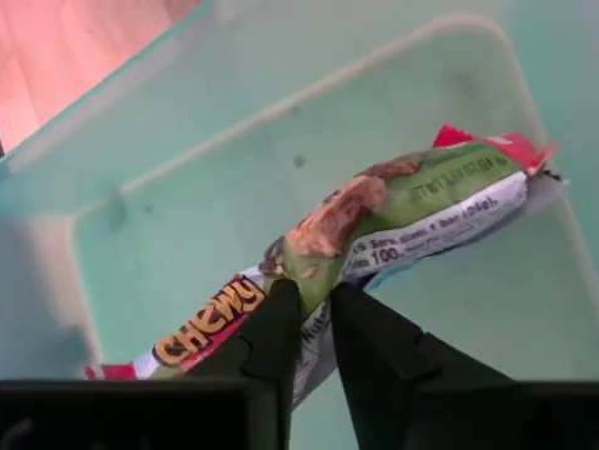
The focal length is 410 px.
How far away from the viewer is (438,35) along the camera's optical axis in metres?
0.140

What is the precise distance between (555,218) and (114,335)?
0.220m

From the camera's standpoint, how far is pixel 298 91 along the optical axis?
16.4 cm

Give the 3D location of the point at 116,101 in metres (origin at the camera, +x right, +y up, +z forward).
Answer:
(-0.099, 0.066, 0.211)

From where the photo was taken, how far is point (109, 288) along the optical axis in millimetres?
225

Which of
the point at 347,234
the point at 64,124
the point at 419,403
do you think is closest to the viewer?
the point at 419,403

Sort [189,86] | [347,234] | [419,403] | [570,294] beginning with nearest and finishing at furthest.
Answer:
[419,403], [347,234], [570,294], [189,86]

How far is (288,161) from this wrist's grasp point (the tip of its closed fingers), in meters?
0.075

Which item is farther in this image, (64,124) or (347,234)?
(64,124)

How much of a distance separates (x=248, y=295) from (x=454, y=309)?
84mm

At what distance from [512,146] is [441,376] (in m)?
0.067

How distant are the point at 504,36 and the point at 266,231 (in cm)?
11.0

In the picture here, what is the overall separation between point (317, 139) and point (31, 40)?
0.682 feet

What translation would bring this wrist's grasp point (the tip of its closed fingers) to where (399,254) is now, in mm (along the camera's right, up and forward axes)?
(20, 12, -10)

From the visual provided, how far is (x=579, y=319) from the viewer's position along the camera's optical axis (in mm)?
130

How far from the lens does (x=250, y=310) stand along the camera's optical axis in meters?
0.094

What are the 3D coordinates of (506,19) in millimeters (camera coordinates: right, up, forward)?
(65, 65, 132)

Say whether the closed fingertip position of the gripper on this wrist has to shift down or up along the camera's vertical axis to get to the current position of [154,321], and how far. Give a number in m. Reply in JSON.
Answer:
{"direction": "down", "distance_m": 0.032}

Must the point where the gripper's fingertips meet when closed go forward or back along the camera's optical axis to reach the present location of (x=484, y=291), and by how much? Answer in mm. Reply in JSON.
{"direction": "forward", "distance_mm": 31}

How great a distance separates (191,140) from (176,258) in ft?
0.192

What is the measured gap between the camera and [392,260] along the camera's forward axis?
99 mm

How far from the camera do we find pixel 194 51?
185 millimetres

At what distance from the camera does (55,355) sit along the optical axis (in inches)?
8.16

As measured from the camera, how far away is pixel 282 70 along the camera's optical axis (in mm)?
167

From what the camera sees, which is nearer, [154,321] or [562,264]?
[562,264]

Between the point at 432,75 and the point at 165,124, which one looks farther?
the point at 165,124

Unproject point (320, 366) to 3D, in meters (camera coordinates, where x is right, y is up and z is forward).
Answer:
(0.005, -0.034, 0.096)
